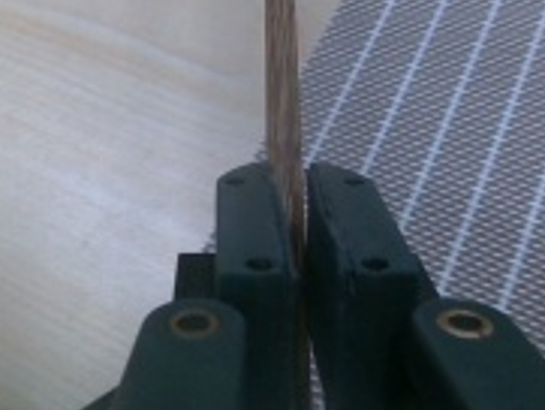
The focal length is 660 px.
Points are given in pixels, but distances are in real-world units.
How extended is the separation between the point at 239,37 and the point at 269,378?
0.116 m

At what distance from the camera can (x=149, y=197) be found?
155mm

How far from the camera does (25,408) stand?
0.443ft

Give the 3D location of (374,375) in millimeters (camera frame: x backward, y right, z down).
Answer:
(-78, 12, 20)

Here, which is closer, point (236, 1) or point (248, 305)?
point (248, 305)

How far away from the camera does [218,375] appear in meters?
0.063

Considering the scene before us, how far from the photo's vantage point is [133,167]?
0.158 meters

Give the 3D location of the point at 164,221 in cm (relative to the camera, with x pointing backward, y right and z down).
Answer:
(-15.2, -2.5, 0.4)

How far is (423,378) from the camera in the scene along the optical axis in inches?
2.71

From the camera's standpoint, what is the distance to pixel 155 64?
0.170 m

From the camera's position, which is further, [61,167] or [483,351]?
[61,167]

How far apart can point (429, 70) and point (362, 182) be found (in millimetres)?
80

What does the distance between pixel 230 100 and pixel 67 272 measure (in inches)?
2.28

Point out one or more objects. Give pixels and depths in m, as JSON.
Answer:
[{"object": "placemat", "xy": [525, 88], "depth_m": 0.165}]

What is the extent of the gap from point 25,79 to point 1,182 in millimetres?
30

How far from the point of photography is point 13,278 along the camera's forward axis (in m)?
0.146

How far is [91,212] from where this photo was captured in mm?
153

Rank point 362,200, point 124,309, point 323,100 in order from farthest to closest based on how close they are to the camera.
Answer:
1. point 323,100
2. point 124,309
3. point 362,200
